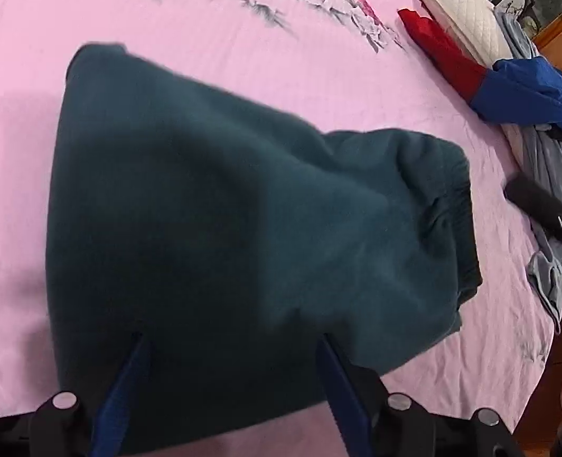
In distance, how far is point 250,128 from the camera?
16.8cm

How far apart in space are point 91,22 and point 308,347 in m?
0.269

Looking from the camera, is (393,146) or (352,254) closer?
(352,254)

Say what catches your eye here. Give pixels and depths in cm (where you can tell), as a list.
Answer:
- dark teal pants (232,215): 14.6 cm
- white pillow (459,8)

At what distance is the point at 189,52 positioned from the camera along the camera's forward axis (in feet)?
0.693

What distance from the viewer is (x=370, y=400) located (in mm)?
78

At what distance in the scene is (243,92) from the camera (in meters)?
0.218

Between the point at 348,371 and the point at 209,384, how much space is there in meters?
0.066

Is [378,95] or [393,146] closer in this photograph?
[393,146]

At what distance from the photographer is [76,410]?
2.28 inches

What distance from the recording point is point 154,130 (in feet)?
0.443

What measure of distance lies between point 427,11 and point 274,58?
635 mm

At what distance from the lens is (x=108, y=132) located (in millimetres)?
127

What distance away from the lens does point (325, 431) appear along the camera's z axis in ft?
0.501

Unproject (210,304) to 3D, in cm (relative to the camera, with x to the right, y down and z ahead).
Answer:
(-3.0, 3.2, 13.4)

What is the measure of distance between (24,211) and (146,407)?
113 millimetres

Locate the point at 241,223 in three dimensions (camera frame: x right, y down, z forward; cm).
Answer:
(-1.8, -0.2, 14.8)

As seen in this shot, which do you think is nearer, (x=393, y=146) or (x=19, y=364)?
(x=19, y=364)
